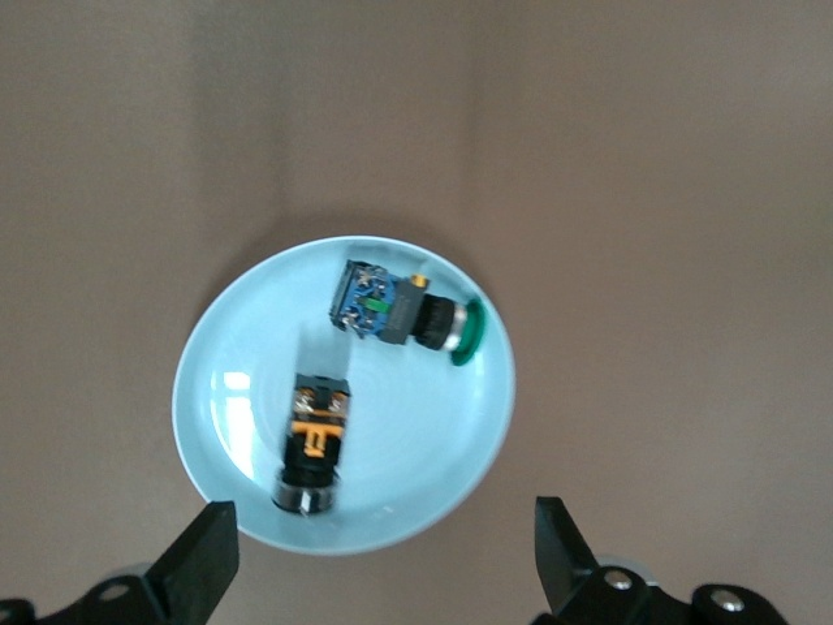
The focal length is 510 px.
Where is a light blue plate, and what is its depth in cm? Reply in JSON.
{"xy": [430, 419], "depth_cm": 30.9}
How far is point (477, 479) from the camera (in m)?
0.31
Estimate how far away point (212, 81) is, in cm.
23.4
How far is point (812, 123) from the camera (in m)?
0.34
